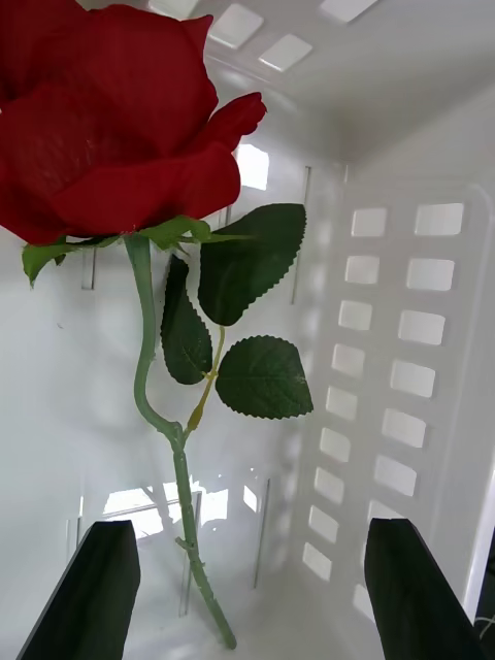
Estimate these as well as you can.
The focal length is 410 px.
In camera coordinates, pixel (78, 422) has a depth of 17.4 centimetres.
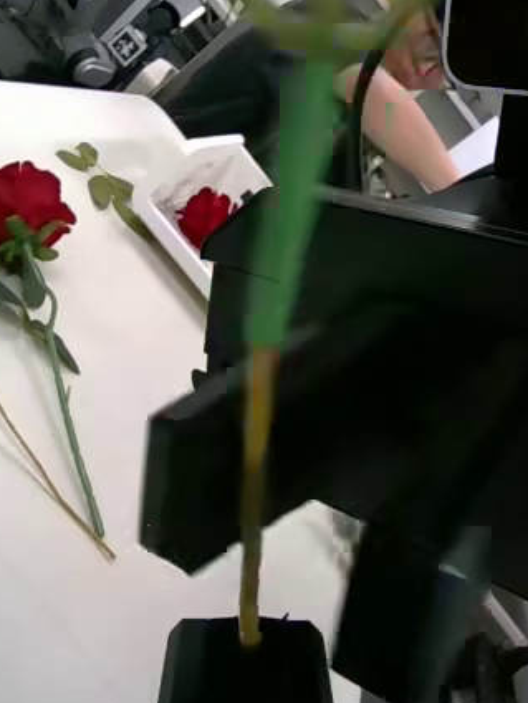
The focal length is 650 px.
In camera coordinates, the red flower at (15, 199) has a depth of 50.7 centimetres.
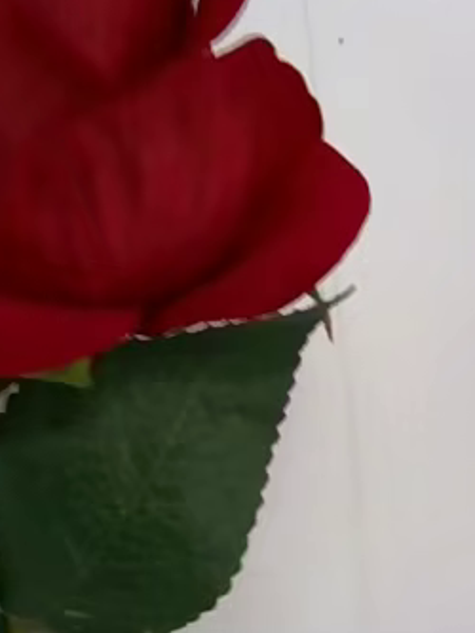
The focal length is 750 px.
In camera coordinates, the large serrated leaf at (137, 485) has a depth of 10.6 centimetres.
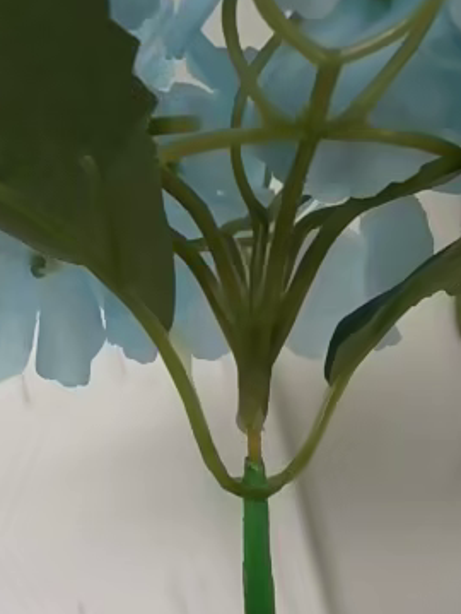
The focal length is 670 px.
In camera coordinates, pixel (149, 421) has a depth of 36.0 centimetres.
